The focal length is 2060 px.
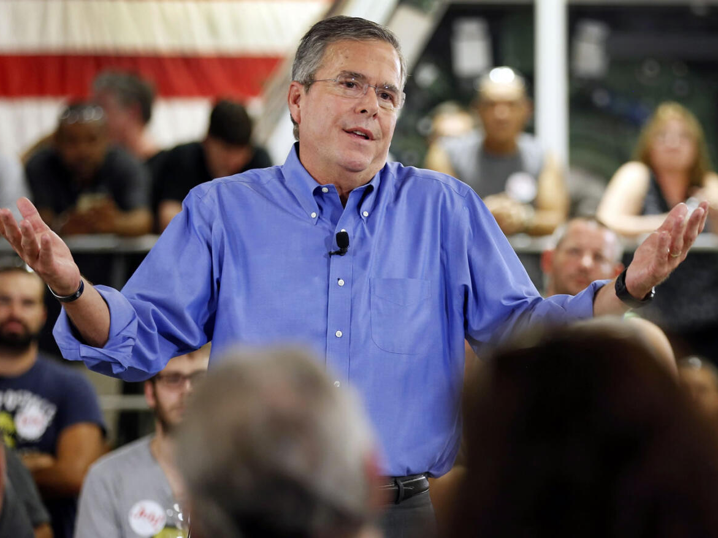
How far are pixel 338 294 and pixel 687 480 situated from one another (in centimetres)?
249

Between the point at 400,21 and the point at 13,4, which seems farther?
the point at 13,4

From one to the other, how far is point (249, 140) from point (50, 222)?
41.1 inches

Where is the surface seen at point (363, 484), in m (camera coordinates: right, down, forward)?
(0.00, 0.21, 2.01)

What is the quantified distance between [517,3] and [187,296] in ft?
34.4

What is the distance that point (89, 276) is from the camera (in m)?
9.58

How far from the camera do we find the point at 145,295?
14.6 feet

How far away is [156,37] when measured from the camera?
49.3 feet

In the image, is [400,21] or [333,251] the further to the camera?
[400,21]

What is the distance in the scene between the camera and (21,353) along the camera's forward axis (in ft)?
27.2

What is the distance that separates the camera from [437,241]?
4.68 m

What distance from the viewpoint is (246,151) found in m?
9.44

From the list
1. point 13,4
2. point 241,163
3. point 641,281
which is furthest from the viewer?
point 13,4

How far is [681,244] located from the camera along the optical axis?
4.24m

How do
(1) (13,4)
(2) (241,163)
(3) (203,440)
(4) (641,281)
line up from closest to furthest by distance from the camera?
(3) (203,440) → (4) (641,281) → (2) (241,163) → (1) (13,4)

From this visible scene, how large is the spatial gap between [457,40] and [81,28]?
2700 mm

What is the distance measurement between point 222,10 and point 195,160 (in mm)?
5611

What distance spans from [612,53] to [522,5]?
760mm

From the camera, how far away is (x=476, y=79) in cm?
1489

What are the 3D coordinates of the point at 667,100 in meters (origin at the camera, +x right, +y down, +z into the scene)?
(2.31, -1.26, 15.44)

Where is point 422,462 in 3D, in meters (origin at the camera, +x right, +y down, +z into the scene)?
(0.13, 0.41, 4.34)

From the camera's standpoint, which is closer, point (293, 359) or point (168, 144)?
point (293, 359)

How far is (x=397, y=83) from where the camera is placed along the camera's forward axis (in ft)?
15.9
